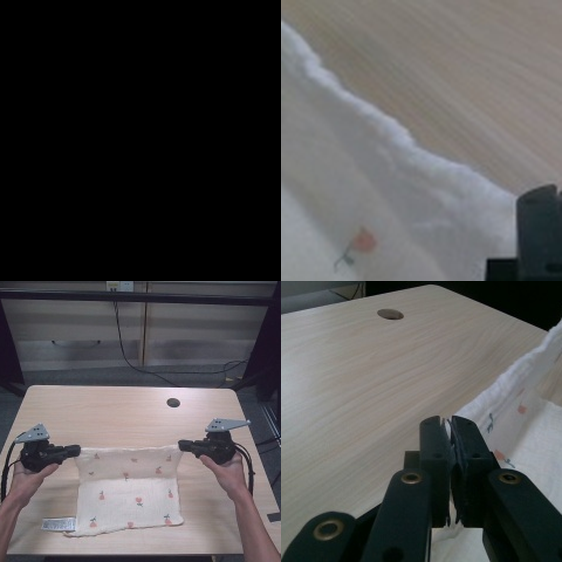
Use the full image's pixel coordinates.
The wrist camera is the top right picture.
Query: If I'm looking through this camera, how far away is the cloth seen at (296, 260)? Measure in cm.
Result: 28.8
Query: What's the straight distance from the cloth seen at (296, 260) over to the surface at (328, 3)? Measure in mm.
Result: 303
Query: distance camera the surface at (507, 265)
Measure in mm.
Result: 86
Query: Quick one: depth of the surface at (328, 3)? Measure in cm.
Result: 52.5
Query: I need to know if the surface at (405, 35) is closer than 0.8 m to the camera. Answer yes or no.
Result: Yes
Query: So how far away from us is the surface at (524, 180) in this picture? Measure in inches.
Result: 11.4
